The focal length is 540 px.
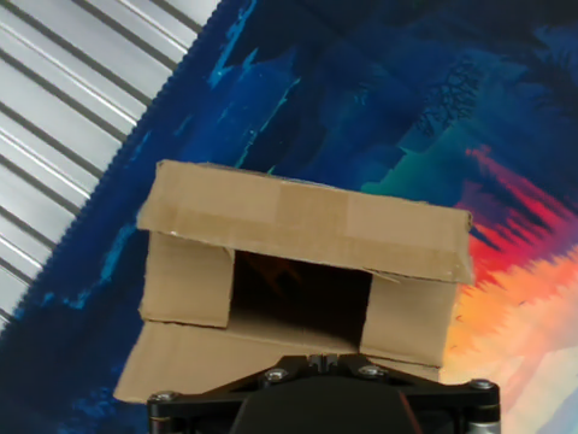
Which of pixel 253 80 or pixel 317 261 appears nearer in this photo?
pixel 317 261

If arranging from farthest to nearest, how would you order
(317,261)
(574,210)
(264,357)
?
(574,210) > (264,357) > (317,261)

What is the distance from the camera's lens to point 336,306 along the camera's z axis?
1.589 feet

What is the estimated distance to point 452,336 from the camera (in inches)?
19.67

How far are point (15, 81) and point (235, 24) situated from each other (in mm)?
203

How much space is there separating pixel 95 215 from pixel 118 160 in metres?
0.054

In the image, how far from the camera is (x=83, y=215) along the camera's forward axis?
0.511 meters

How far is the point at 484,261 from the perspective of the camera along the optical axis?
494 millimetres

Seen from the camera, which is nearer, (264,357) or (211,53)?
(264,357)

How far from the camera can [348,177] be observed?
495 millimetres

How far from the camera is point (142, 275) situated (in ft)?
1.675

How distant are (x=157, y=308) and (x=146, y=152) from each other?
7.23 inches

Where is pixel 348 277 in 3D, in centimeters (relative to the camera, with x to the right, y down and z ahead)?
(5.4, 5.5, 48.6)

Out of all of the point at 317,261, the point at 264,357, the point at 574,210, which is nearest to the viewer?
the point at 317,261

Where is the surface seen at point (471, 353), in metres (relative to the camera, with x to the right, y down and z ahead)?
(0.171, 0.128, 0.500)

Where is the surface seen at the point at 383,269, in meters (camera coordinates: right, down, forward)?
(0.056, 0.031, 0.319)

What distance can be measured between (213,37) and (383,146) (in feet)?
0.590

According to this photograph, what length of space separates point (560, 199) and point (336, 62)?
240 mm

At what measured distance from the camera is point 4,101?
0.509m

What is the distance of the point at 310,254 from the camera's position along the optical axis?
32.5cm

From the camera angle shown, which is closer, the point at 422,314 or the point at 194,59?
the point at 422,314

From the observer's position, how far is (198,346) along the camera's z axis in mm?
360

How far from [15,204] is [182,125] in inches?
6.61
